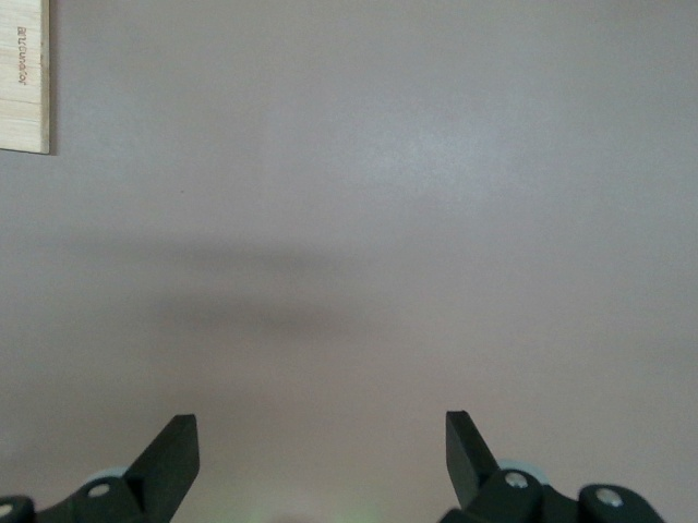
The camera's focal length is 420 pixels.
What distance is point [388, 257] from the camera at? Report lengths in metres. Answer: Estimated at 0.599 metres.
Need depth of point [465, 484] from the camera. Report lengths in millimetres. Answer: Maybe 128 millimetres.
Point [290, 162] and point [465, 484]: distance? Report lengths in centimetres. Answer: approx 50.9 centimetres
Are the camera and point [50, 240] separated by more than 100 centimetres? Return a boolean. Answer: false
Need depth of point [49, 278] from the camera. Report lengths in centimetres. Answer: That's 60.7 centimetres.
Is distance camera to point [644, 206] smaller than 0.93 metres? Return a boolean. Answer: true
